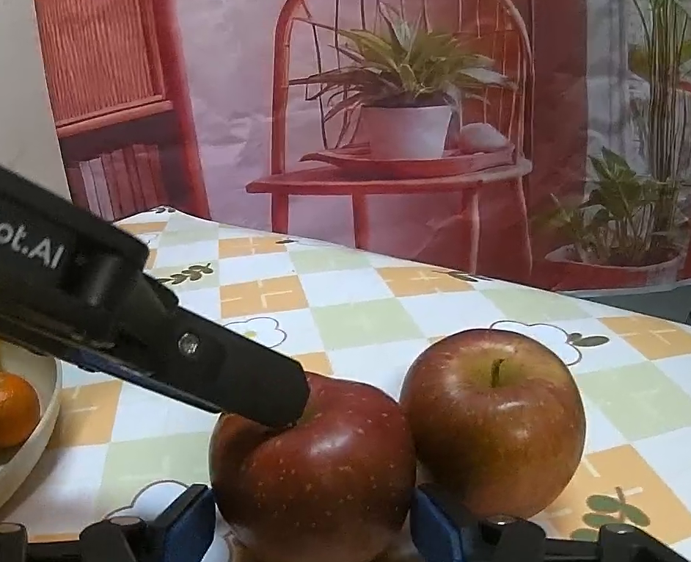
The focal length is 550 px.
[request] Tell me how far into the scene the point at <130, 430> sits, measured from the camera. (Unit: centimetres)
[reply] 22.9 centimetres
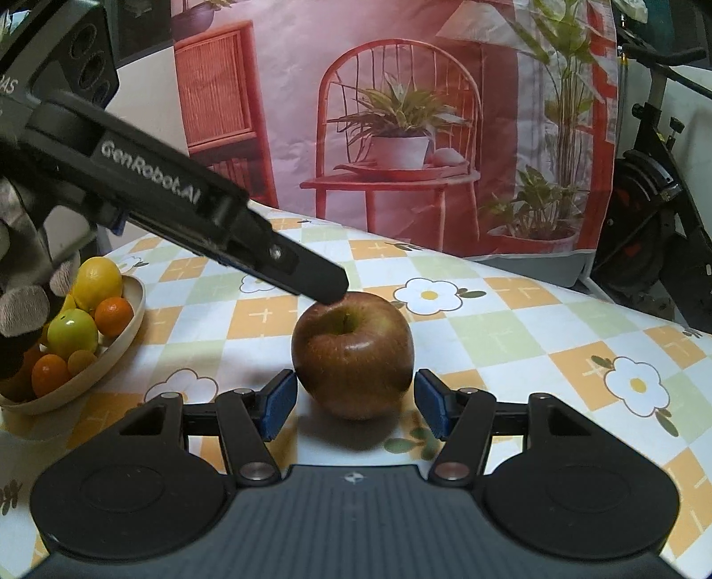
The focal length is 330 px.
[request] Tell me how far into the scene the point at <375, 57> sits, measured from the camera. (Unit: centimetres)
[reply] 61.6 centimetres
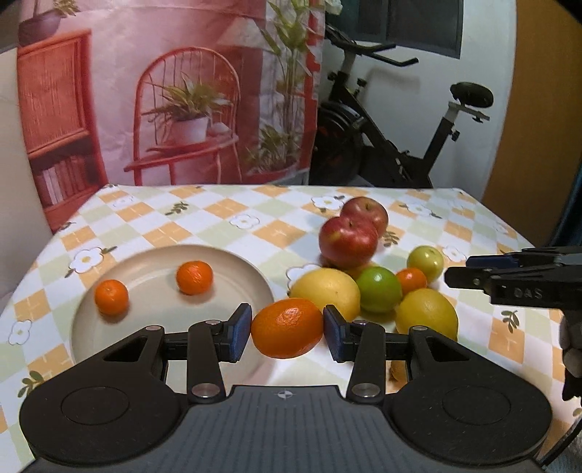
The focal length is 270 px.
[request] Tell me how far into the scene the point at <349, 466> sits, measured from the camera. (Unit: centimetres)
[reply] 3.7 centimetres
